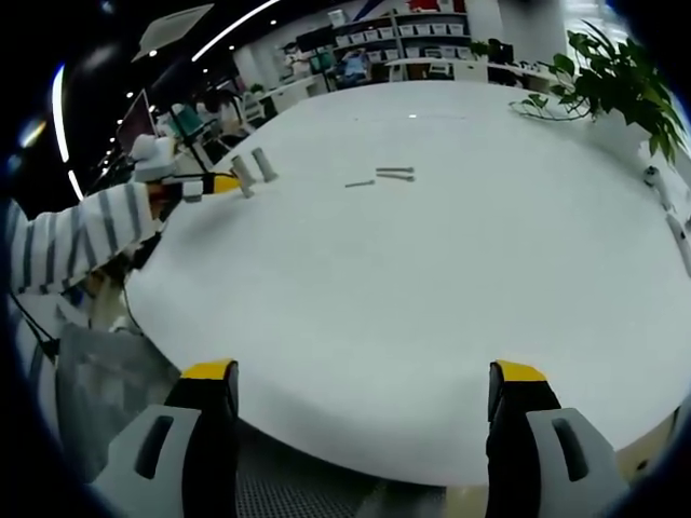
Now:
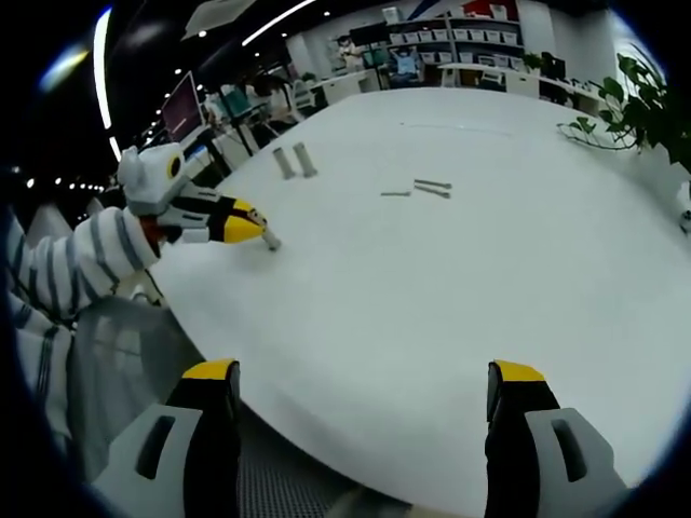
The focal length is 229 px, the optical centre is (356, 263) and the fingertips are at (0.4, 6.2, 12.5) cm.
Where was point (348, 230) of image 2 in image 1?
[317, 225]
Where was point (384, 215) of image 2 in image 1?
[352, 207]
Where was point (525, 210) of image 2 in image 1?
[490, 185]
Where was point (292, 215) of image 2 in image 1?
[258, 219]
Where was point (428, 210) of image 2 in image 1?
[394, 197]
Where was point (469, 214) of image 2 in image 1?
[435, 196]
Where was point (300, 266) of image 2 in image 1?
[274, 267]
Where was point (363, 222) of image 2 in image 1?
[331, 216]
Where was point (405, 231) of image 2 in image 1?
[375, 218]
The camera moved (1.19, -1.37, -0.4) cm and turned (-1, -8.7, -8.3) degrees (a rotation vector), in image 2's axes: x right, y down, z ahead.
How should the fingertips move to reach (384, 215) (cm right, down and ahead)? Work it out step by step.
Same point in image 1: (352, 207)
Lens distortion: too large to triangulate
Estimated depth ≈ 26.5 cm
Right of the camera ≈ 3.3 cm
Down from the camera ≈ -5.7 cm
From the fingertips = (right, down, depth) - fingertips = (3.3, -5.7, 26.5) - (0.4, 6.2, 12.5) = (2.9, -11.9, 14.0) cm
Is that point where the fingertips would close? no
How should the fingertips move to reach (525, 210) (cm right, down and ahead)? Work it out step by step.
Same point in image 1: (490, 185)
Lens distortion: too large to triangulate
Estimated depth ≈ 21.1 cm
Right of the camera ≈ 19.8 cm
Down from the camera ≈ -6.2 cm
From the fingertips = (right, down, depth) - fingertips = (19.8, -6.2, 21.1) - (0.4, 6.2, 12.5) = (19.4, -12.4, 8.6) cm
Is that point where the fingertips would close? no
